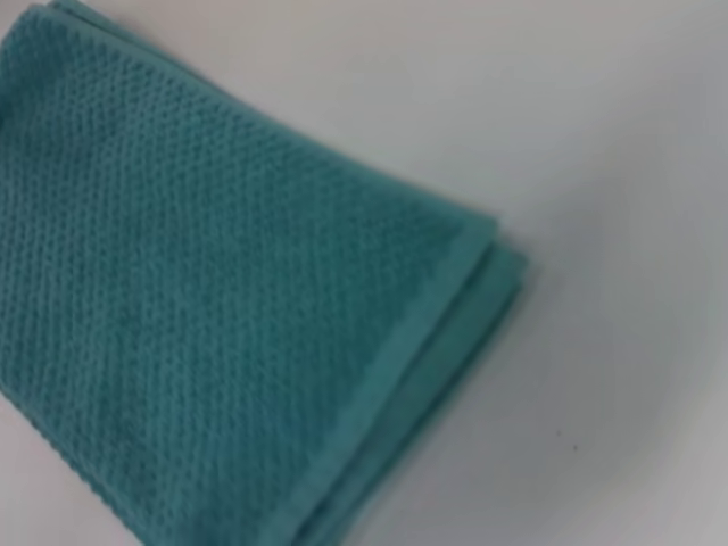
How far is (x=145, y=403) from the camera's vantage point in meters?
0.318

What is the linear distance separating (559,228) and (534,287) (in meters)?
0.027

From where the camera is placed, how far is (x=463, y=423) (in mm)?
293

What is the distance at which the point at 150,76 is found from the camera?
0.343m

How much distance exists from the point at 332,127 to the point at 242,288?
0.275ft

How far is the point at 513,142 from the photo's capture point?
0.302 m

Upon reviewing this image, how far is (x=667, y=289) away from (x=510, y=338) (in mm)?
63

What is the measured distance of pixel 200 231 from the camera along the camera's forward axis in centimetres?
32.5

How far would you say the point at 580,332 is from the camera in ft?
0.940

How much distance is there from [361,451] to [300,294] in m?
0.071

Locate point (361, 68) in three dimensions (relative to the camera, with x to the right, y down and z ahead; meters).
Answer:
(0.007, -0.091, 0.325)

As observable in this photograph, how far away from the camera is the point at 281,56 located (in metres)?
0.335

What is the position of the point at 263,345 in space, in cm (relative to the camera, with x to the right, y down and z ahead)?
(-3.6, 3.4, 30.7)

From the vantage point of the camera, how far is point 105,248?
339mm

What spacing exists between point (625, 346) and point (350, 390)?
11.1 cm

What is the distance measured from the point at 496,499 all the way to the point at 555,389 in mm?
50

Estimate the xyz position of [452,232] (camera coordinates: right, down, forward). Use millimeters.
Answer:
(45, -14, 297)

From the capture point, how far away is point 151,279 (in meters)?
0.327
